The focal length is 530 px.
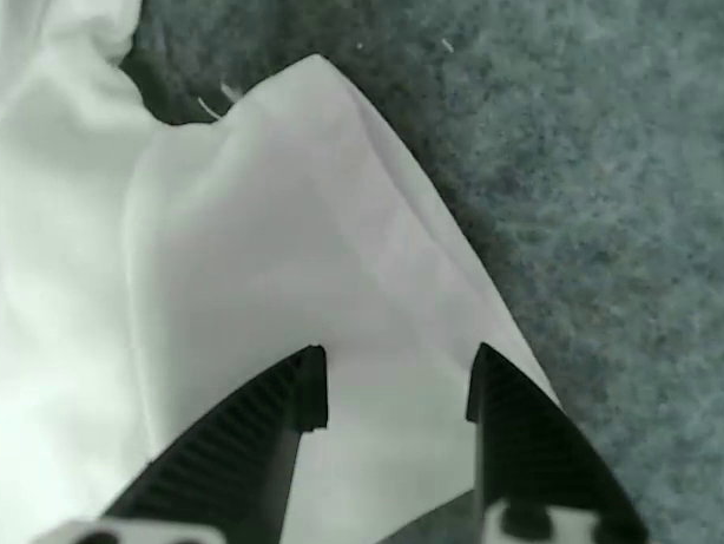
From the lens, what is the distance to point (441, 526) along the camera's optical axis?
14.5 cm

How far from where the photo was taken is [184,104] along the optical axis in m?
0.127

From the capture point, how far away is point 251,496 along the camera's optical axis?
10.2cm

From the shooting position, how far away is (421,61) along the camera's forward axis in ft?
0.398

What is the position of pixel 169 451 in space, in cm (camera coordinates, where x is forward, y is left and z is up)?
(11.1, 4.0, -3.7)

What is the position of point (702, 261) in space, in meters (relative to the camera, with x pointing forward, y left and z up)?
(0.126, -0.080, 0.002)

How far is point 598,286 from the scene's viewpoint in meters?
0.128

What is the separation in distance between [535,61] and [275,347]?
9.5 centimetres

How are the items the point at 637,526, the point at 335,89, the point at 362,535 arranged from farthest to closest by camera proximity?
the point at 362,535 > the point at 335,89 > the point at 637,526

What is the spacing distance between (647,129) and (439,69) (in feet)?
0.160

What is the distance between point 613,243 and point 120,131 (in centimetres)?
11.7

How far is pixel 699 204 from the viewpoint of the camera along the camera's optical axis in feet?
0.405

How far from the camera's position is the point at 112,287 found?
0.121 m

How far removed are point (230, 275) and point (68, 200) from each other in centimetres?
4.0

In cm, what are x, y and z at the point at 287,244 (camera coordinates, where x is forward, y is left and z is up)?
(14.0, 2.0, 0.7)

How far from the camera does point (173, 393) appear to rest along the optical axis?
134 mm

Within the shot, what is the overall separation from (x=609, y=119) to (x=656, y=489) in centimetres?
9.4

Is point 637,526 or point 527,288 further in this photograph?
point 527,288

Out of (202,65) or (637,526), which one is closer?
(637,526)

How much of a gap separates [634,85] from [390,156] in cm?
5.6

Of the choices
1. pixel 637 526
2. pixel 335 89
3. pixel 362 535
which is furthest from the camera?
pixel 362 535

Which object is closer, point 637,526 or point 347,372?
point 637,526

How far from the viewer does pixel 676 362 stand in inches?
5.16
